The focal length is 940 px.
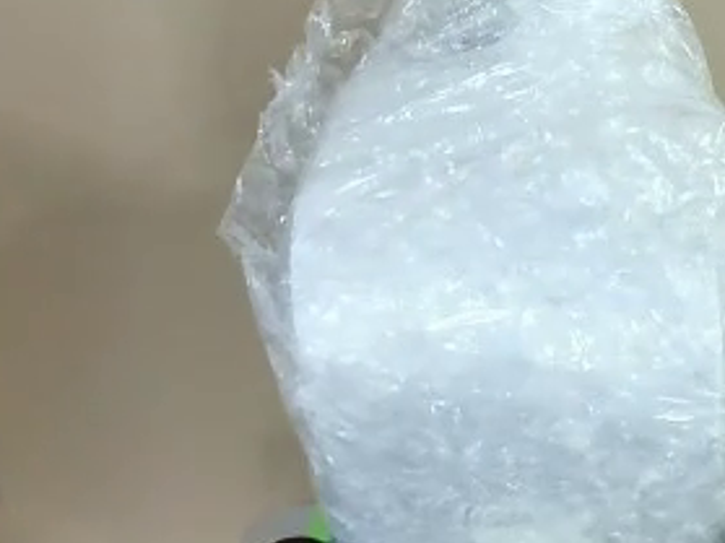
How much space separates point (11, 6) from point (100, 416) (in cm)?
10.0

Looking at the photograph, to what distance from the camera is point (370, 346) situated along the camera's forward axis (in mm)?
98

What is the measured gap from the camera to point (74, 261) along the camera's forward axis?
20.2 centimetres

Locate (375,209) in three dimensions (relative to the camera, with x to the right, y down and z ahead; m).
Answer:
(0.001, -0.006, 0.099)

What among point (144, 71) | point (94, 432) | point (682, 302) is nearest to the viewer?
point (682, 302)

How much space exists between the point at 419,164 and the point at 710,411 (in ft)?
0.134

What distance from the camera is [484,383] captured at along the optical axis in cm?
9.7

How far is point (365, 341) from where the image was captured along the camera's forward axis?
9.8cm

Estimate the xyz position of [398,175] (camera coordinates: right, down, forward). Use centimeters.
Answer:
(0.4, -1.0, 10.0)

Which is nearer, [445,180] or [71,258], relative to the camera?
[445,180]

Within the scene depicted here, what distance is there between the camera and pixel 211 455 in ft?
0.743

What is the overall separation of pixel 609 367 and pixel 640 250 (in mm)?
12

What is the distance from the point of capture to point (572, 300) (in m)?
0.093

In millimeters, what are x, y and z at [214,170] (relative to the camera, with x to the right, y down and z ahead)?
(-30, -20, 186)

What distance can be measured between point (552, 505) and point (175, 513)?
0.520 feet

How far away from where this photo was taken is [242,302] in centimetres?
20.2

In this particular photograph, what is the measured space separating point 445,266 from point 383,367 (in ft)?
0.041

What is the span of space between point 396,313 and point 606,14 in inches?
1.94

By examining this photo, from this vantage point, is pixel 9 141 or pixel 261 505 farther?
pixel 261 505

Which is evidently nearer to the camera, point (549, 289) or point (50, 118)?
point (549, 289)

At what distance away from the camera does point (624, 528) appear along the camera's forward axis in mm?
101

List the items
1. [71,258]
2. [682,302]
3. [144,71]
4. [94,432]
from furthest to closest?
[94,432], [71,258], [144,71], [682,302]

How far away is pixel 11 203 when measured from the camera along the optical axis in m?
0.196
